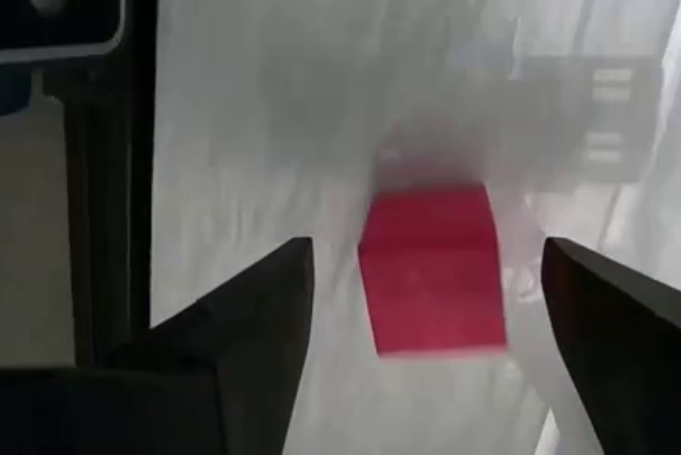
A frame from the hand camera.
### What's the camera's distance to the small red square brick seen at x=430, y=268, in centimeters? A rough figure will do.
About 11 centimeters

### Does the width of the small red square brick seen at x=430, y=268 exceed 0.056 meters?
Nope

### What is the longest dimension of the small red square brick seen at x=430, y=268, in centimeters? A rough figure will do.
About 4 centimeters

